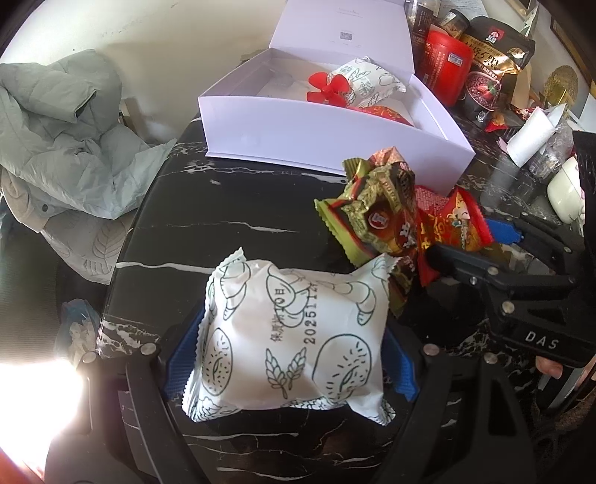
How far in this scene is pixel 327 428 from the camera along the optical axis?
3.46 inches

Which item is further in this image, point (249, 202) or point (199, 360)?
point (249, 202)

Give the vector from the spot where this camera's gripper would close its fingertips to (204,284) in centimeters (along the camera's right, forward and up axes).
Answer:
(-5.2, -0.1, 0.7)

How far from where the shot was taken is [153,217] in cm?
15.3

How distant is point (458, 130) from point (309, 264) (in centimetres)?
18.2

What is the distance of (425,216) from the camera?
0.134 metres

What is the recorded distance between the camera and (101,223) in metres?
0.439

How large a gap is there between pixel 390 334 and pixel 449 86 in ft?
1.548

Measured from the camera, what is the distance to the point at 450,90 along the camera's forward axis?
29.2 cm

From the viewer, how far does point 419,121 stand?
0.230 meters

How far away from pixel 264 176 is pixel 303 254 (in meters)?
0.074

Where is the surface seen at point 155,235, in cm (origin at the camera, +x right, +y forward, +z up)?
(-9.8, 14.5, 0.2)

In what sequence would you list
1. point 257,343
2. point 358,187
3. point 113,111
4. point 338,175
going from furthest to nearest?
1. point 113,111
2. point 338,175
3. point 358,187
4. point 257,343

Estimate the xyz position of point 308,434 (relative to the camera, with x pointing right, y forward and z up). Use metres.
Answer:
(0.009, 0.086, -0.102)

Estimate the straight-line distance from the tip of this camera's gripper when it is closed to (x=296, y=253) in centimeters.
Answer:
2.9

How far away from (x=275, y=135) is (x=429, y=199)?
136 mm

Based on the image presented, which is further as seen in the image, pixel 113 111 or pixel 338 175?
pixel 113 111

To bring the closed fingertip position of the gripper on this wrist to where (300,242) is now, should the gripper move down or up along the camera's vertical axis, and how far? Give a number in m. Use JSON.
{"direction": "up", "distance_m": 0.032}

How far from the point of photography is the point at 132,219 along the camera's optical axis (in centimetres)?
47.5

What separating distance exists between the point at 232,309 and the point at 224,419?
2.72 inches

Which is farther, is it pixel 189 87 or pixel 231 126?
pixel 189 87

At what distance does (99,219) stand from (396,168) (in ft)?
2.108

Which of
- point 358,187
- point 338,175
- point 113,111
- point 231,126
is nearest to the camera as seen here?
point 358,187

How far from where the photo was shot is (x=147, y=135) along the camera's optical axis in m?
0.665

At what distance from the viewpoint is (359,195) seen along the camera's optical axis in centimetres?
9.1

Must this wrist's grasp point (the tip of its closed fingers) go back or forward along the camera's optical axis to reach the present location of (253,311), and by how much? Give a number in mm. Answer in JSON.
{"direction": "back", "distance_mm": 52}

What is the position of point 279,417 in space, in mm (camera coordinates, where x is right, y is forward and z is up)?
(-6, 91, -92)
